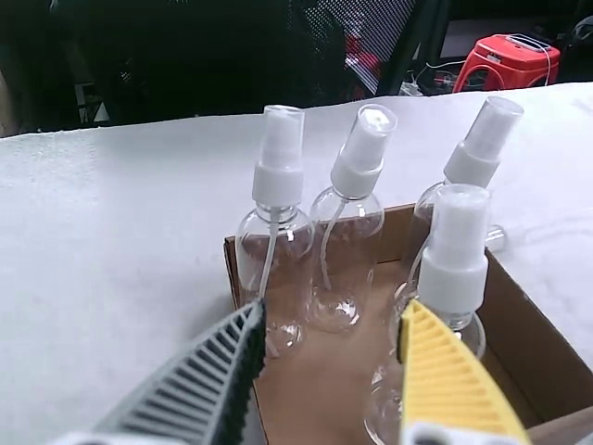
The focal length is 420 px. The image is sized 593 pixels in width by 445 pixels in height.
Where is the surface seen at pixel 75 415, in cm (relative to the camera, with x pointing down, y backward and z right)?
(11.0, -23.9, -12.7)

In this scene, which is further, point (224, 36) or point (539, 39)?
point (539, 39)

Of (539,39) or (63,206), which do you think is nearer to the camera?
(63,206)

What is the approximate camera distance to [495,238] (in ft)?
1.150

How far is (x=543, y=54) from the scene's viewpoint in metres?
1.528

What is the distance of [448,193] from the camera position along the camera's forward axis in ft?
0.454

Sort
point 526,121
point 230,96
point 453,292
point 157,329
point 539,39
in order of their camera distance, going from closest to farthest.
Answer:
point 453,292 < point 157,329 < point 526,121 < point 230,96 < point 539,39

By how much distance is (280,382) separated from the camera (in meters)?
0.256

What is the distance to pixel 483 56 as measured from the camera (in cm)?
161.2

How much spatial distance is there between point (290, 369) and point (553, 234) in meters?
0.261

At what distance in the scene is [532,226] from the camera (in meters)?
0.370

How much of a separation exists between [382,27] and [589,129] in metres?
0.286

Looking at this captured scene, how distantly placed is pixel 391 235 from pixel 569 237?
16.7 cm

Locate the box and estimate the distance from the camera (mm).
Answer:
[520, 343], 250 mm

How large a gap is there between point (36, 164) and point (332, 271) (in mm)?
338

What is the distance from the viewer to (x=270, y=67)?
1.883 ft

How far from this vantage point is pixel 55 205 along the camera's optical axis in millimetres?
375

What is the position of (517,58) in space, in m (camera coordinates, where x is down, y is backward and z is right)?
(-0.587, -1.496, 0.785)
